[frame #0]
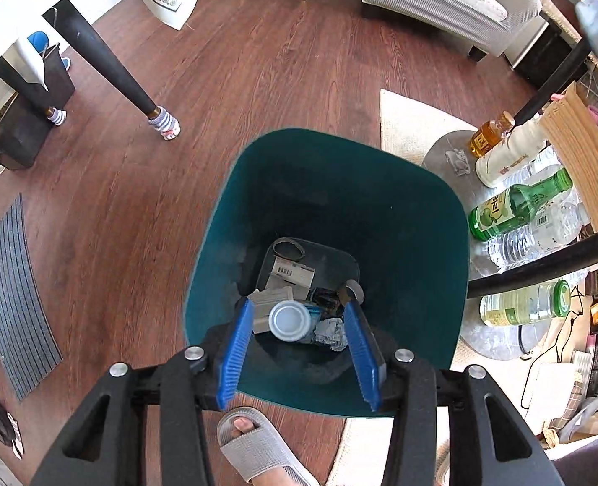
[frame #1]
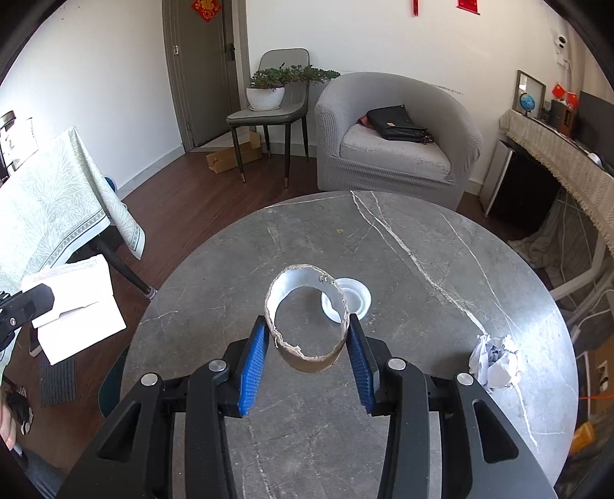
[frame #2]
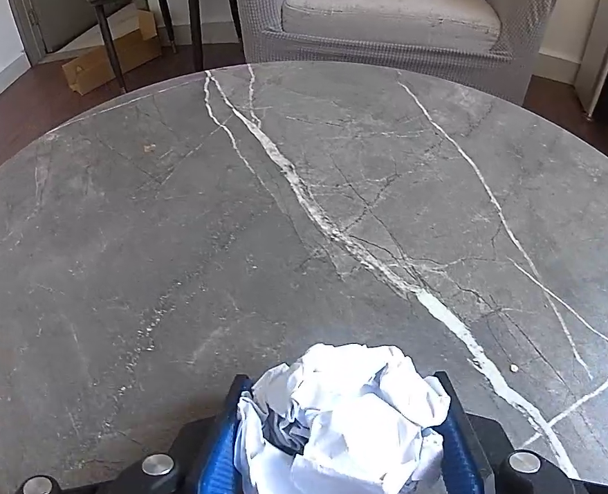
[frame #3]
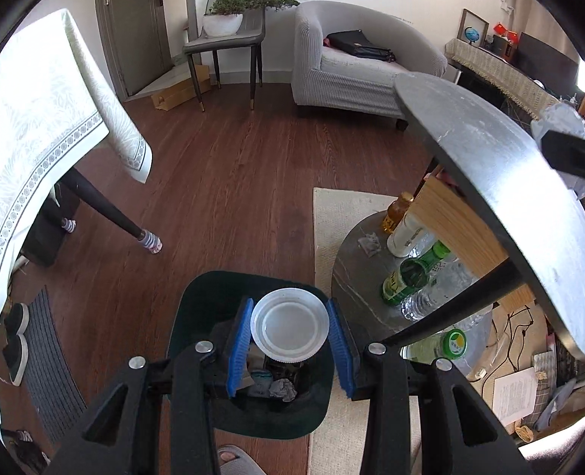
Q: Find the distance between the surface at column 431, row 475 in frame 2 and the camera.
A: 8.7 cm
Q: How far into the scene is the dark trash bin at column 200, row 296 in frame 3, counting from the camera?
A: 34.0 cm
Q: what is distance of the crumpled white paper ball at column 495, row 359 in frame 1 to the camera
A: 12.0 cm
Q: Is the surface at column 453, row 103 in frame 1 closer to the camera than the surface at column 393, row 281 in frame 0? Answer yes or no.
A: No
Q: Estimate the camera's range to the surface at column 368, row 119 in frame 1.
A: 107.6 cm
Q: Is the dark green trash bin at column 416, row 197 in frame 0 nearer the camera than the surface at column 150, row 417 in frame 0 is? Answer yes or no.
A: Yes
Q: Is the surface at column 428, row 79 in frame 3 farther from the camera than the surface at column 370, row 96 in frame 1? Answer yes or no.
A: No
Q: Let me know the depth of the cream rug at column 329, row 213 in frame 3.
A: 75.4 cm
